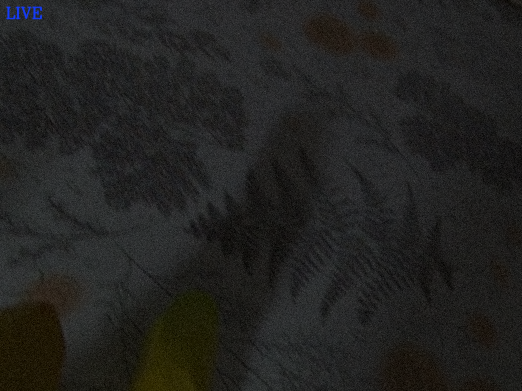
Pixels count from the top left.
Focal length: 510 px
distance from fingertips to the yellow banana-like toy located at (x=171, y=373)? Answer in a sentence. That's about 0.094 m.
